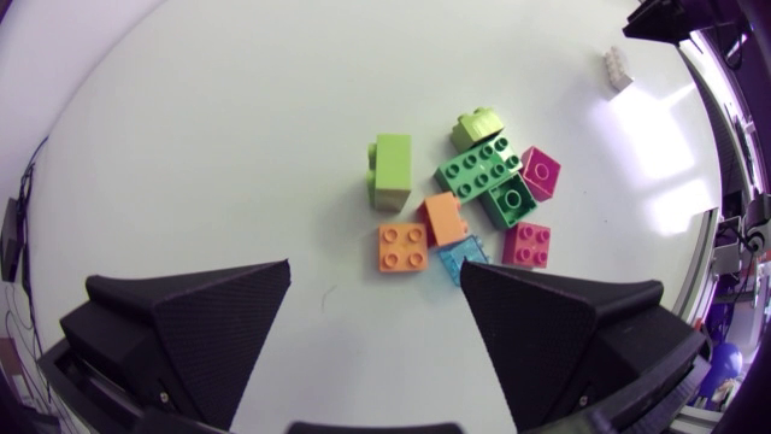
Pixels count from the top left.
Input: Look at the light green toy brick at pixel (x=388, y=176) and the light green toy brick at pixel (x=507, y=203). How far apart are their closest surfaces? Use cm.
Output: 6.2 cm
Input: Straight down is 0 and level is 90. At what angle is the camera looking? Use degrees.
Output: 9°
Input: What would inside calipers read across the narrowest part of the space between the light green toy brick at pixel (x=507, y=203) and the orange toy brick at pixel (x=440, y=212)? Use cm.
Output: 2.6 cm
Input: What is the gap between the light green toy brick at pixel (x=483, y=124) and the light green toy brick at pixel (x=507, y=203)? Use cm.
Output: 3.2 cm
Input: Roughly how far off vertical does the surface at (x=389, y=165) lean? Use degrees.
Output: 88°
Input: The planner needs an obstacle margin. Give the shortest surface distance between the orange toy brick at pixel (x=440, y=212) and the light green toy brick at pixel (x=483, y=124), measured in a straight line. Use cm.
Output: 4.1 cm
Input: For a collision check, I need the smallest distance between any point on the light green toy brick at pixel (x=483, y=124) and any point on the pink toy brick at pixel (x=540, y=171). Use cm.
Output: 2.8 cm
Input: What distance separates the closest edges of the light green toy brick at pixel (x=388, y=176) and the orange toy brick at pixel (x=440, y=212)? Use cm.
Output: 1.3 cm
